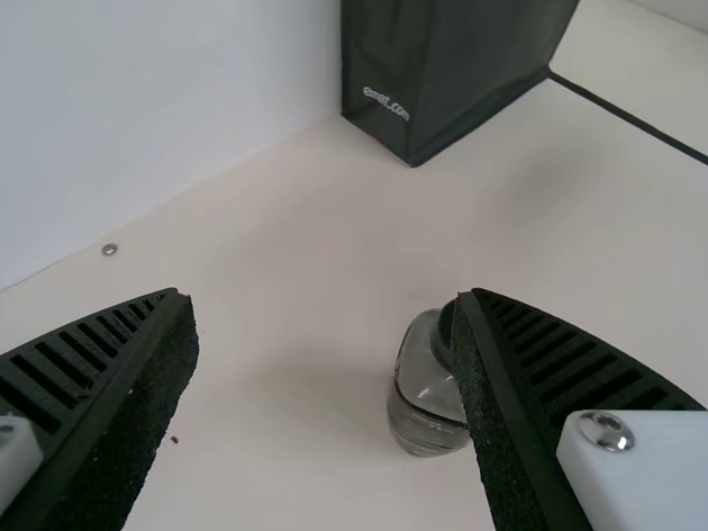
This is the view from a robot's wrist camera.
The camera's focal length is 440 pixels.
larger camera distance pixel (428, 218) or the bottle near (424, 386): pixel (428, 218)
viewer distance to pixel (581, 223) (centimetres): 46.9
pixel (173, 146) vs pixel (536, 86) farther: pixel (536, 86)
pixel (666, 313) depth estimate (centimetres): 41.1
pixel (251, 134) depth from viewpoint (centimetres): 49.1
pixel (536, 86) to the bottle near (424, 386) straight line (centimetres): 52.7
